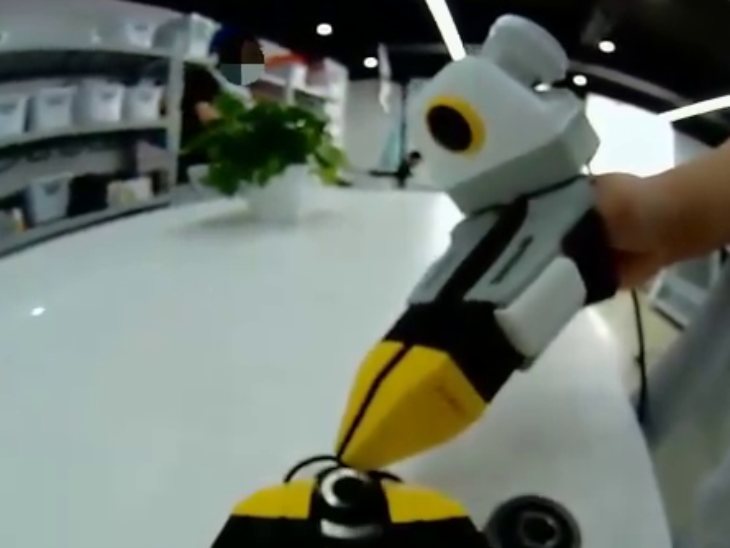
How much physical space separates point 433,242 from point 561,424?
0.481 meters

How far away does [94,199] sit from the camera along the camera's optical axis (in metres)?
1.697

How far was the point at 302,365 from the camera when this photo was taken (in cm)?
22.8

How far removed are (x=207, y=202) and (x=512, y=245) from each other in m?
1.274

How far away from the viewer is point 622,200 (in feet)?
0.420

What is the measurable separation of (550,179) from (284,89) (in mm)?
3622

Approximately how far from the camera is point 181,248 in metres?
0.533

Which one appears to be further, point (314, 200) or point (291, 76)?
point (291, 76)

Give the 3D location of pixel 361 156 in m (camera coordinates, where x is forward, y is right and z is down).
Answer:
(4.964, -0.030, -1.736)

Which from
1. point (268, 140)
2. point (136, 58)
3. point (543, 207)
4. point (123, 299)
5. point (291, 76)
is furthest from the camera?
point (291, 76)

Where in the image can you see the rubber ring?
[315, 463]

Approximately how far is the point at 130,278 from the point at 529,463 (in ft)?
1.534

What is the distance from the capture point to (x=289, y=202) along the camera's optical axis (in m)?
0.748

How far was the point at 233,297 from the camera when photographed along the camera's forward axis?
1.094ft

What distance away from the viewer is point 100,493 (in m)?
0.103

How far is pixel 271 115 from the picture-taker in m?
0.670

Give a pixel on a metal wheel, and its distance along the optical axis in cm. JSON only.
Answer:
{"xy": [345, 493], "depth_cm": 10.9}

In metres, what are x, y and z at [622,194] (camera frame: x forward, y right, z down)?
(0.129, 0.120, -0.042)

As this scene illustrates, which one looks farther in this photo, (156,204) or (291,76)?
(291,76)
